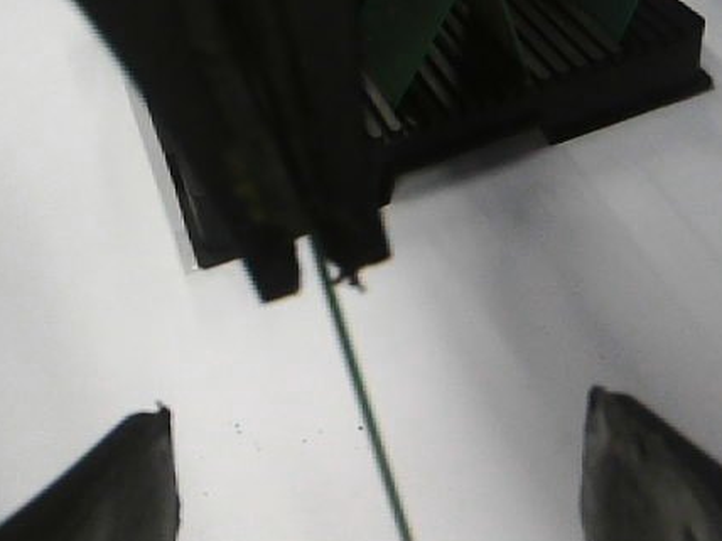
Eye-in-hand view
distance from camera to the surface at (473, 504), in mm? Format: JSON
Answer: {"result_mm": 311}
hey which is further back, the surface at (34, 484) or the surface at (665, 454)
Format: JSON
Answer: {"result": "surface at (34, 484)"}
Please estimate how far the surface at (473, 504) lies from the surface at (613, 231). [mm] Format: JSON
Answer: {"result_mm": 142}
How far from the camera would you say the surface at (398, 422) is, in mm? Format: JSON
Answer: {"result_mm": 330}
Tell me if the surface at (517, 282) is nearer to the camera than 200 millimetres. Format: JSON
Answer: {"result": false}
Give the depth of the surface at (598, 221) relative to the camera. [mm] Format: JSON
Answer: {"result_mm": 379}
